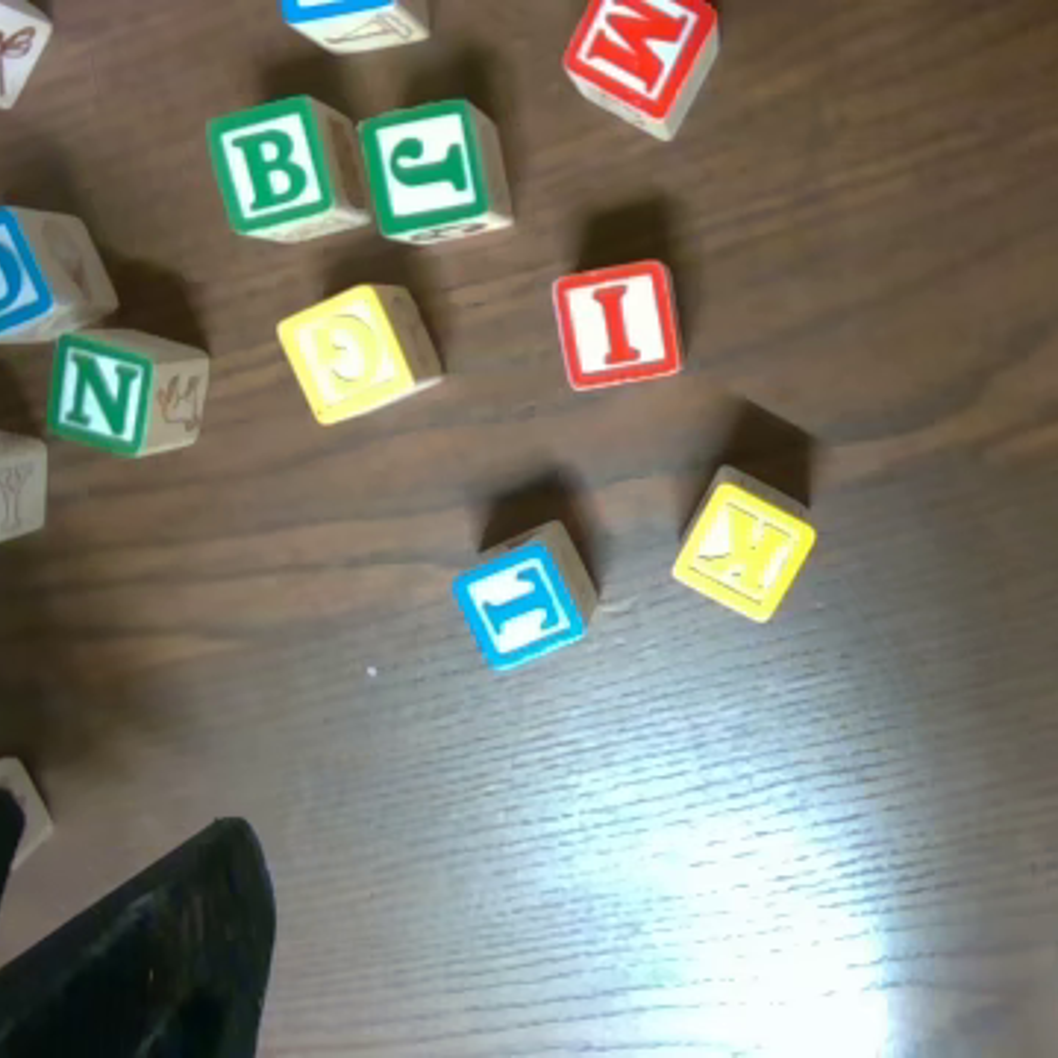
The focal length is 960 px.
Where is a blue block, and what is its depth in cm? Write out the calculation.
Pixel: (518, 603)
Edge pixels: (497, 556), (540, 653)
Size in pixels = √((540 − 497)² + (653 − 556)²) = 106 px
True size ≈ 3.0 cm
Depth = focal length × true size / size in pixels = 960 × 3.0 / 106 = 27.2 cm
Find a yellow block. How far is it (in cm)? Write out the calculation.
Pixel: (362, 354)
Edge pixels: (301, 379), (421, 323)
Size in pixels = √((421 − 301)² + (379 − 323)²) = 132 px
True size ≈ 3.7 cm
Depth = focal length × true size / size in pixels = 960 × 3.7 / 132 = 26.9 cm
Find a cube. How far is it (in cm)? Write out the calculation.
Pixel: (433, 145)
Edge pixels: (423, 105), (449, 238)
Size in pixels = √((449 − 423)² + (238 − 105)²) = 136 px
True size ≈ 3.3 cm
Depth = focal length × true size / size in pixels = 960 × 3.3 / 136 = 23.3 cm
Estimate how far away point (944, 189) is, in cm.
26.7
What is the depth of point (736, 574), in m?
0.263
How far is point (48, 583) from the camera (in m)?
0.316
